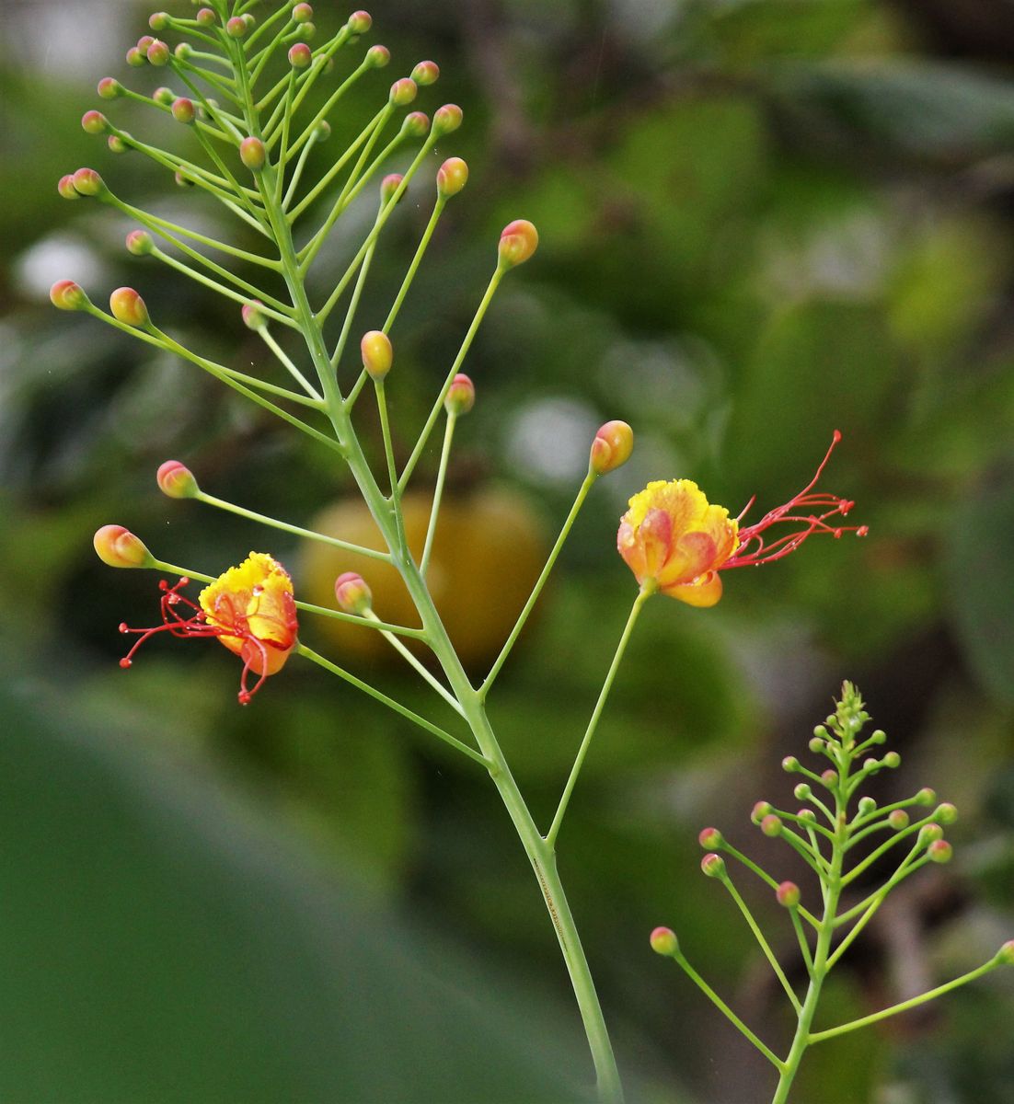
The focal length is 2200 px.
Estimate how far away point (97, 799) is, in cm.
44.9
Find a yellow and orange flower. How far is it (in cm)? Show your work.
Position in the image: (714, 537)
Endpoints: (618, 551), (853, 504)
Size in the image = sqrt((853 - 618)^2 + (551 - 504)^2) = 240 px
True size ≈ 6.7 cm
Depth = focal length * true size / size in the image = 2200 * 6.7 / 240 = 61.4 cm
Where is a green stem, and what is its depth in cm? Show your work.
Position in the image: (594, 718)
Endpoints: (548, 845), (645, 587)
Size in the image = sqrt((645 - 548)^2 + (845 - 587)^2) = 276 px
True size ≈ 7.2 cm
Depth = focal length * true size / size in the image = 2200 * 7.2 / 276 = 57.4 cm
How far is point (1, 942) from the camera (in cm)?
42.8
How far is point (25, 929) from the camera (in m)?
0.432
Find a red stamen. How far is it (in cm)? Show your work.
Position in the image: (784, 513)
Endpoints: (720, 569), (836, 495)
Size in the image = sqrt((836 - 720)^2 + (569 - 495)^2) = 138 px
True size ≈ 4.4 cm
Depth = focal length * true size / size in the image = 2200 * 4.4 / 138 = 70.1 cm
